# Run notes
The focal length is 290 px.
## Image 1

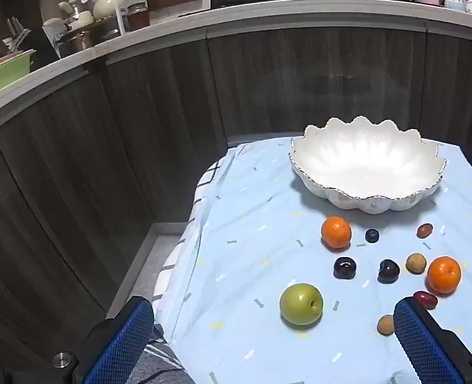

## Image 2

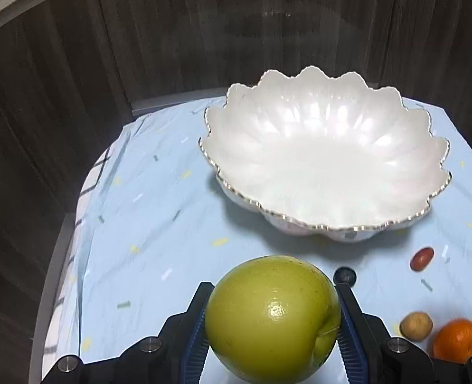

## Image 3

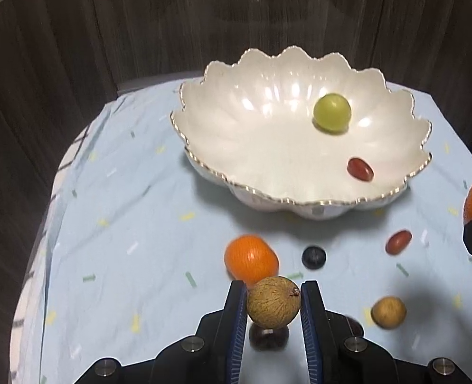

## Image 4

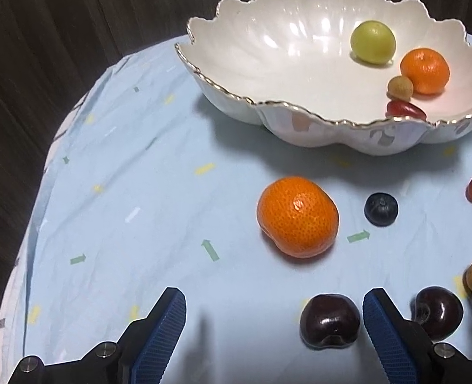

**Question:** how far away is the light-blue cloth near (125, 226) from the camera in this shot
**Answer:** 19.6 cm.

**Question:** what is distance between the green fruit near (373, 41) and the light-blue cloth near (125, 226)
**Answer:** Around 27.6 cm, point to point.

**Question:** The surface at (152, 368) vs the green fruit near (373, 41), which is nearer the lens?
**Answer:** The surface at (152, 368) is closest.

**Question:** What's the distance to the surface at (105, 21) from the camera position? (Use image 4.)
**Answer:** Around 47.8 cm.

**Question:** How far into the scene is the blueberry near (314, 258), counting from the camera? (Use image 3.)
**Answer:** It's roughly 24.0 cm from the lens.

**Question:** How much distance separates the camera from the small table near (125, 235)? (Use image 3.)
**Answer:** The camera is 27.5 cm from the small table near (125, 235).

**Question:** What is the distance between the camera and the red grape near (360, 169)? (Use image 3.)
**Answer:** 29.1 cm from the camera.

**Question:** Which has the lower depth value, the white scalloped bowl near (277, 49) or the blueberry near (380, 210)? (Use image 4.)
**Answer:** Closer: the blueberry

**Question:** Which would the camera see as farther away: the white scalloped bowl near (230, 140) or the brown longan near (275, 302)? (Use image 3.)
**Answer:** The more distant is the white scalloped bowl.

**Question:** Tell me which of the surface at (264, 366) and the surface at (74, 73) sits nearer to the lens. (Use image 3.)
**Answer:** The surface at (264, 366) is the nearer one.

